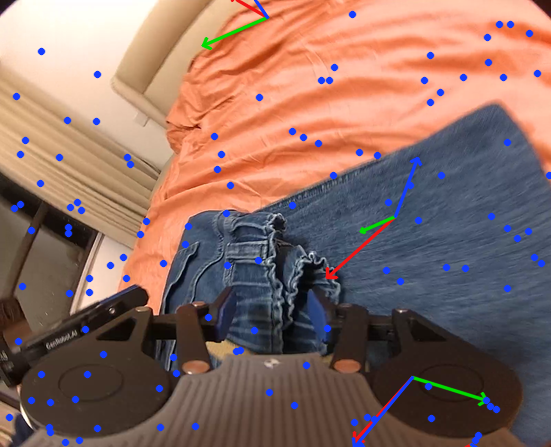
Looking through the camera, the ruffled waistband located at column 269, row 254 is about 166 mm away.
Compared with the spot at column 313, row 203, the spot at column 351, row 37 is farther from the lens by 83 mm.
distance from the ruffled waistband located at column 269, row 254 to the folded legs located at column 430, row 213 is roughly 116 mm
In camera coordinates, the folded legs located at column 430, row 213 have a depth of 155 mm.
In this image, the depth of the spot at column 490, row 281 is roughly 105 mm.
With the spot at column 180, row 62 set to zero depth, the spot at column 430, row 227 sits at -850 mm.
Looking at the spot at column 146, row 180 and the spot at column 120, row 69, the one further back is the spot at column 146, row 180.
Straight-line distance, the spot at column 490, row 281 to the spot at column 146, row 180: 1877 mm.
